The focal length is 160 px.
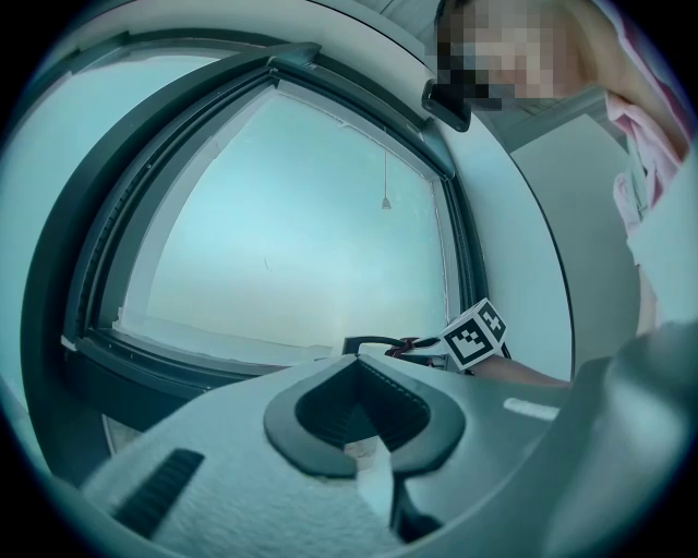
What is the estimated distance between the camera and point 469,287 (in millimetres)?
459

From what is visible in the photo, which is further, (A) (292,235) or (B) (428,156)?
(B) (428,156)

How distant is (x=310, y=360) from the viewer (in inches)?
10.01

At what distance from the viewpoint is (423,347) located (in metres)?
0.308

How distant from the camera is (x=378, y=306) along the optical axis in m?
0.355

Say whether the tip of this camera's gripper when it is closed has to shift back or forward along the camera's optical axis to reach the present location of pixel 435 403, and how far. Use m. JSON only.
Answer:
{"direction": "back", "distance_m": 0.058}

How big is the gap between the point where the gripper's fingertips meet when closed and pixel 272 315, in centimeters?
18.9

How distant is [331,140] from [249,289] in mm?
467

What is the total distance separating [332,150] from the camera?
1.298 feet

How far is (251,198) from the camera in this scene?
0.263 meters

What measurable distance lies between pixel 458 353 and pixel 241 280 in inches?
13.49

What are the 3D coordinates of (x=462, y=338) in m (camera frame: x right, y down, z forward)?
(0.155, 0.088, 0.196)

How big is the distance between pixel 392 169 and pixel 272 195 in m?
0.443

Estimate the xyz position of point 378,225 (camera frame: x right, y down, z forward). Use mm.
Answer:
(72, -131, 414)

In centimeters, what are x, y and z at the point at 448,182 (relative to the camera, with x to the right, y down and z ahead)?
(42.3, -40.5, 60.0)

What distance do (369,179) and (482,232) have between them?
46.9cm

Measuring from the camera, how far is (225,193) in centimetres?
23.9

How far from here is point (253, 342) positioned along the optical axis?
21.9cm

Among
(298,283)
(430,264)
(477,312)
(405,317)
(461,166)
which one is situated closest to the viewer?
(477,312)

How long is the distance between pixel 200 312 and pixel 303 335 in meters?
0.166

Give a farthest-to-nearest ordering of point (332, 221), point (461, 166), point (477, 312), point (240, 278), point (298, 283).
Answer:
point (461, 166) > point (332, 221) > point (298, 283) > point (240, 278) > point (477, 312)

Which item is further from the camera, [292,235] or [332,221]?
[332,221]

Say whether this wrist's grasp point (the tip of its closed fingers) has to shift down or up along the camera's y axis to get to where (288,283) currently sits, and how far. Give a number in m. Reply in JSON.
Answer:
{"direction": "up", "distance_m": 0.039}

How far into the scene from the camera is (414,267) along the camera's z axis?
454mm

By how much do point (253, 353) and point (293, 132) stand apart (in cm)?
51.7

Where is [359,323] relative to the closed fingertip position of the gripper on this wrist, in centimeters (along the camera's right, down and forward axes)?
(0.8, 4.2, 21.1)

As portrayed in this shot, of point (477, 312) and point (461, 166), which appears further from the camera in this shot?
point (461, 166)
